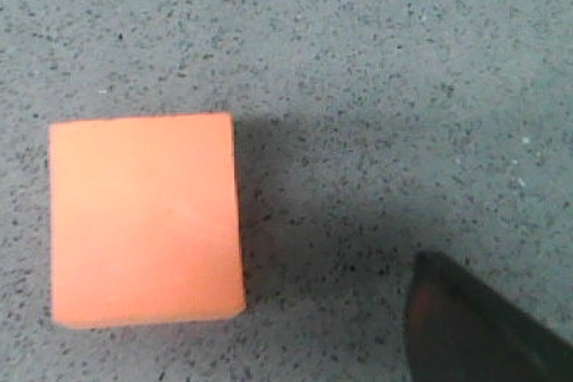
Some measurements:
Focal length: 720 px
**Measured only along the gripper's pointing direction, how far away from the fingertips is the lone cube at 148,220?**
101 millimeters

**Relative to the gripper, how far over to the left or right is the lone cube at 148,220?**
left: 18 millimeters

